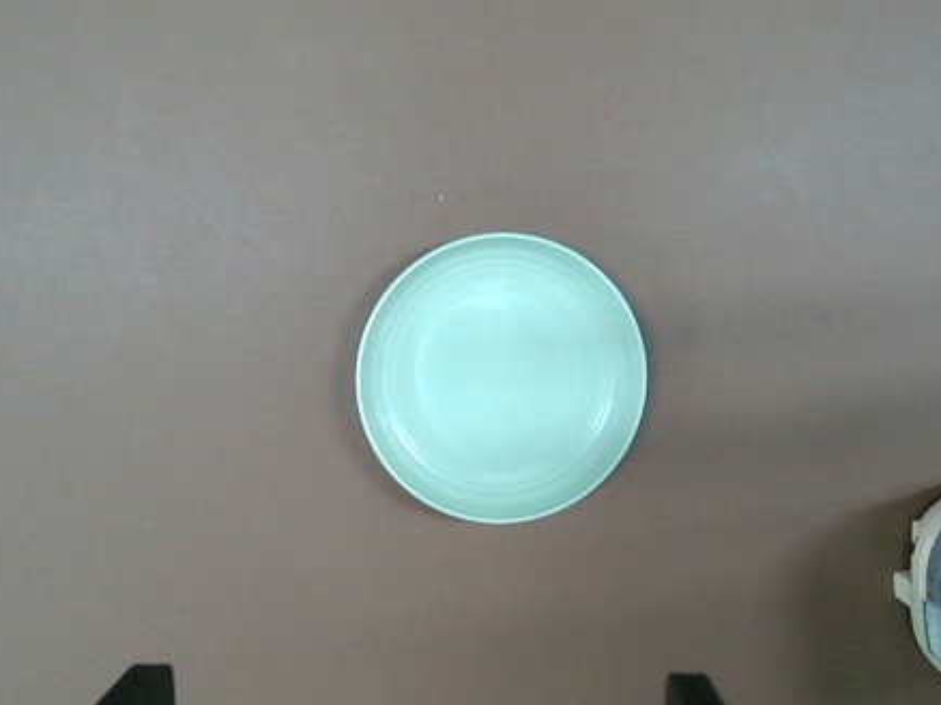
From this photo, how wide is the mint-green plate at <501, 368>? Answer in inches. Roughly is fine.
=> 7 in
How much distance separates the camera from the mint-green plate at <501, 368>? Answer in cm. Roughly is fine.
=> 55 cm
